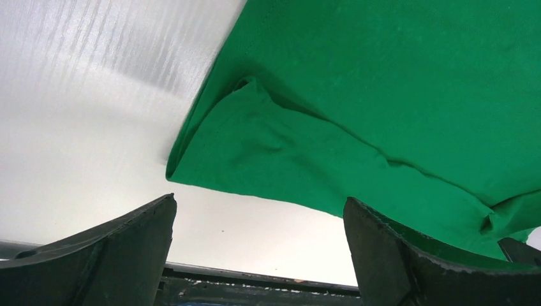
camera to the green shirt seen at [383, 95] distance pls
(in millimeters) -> 217 mm
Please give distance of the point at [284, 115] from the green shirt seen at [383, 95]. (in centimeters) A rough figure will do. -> 8 cm
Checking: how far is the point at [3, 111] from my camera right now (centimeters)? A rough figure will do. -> 17 cm
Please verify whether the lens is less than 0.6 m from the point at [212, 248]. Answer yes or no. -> Yes
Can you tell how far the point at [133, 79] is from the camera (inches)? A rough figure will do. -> 7 in
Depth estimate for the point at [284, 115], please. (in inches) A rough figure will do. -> 8 in
